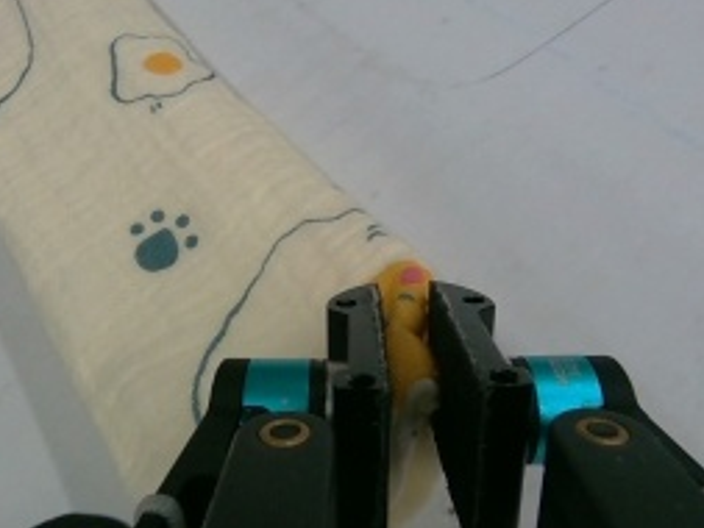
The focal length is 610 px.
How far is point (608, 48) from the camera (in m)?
0.168
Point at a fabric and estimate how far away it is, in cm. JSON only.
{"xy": [187, 240], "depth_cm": 12.4}
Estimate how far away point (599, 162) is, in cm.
15.3
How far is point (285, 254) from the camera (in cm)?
11.8
